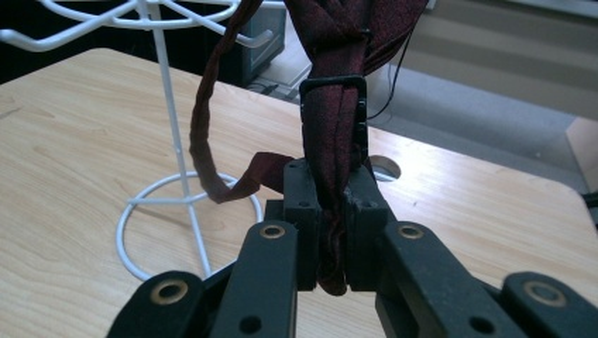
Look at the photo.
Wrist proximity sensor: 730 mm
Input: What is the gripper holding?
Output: A dark red fabric strap
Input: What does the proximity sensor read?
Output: The wrist proximity sensor reads 730 mm.
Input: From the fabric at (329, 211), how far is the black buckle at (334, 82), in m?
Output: Roughly 0.038 meters.
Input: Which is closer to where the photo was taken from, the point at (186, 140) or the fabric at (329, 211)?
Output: The fabric at (329, 211) is in front.
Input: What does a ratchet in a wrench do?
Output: It lets the wrench turn a fastener in one direction while swinging back freely in the other.
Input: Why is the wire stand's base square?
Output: It isn't; the base is round.
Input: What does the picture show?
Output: A black gripper holds a dark red fabric strap with a black buckle, beside a white wire stand on a light wooden table.
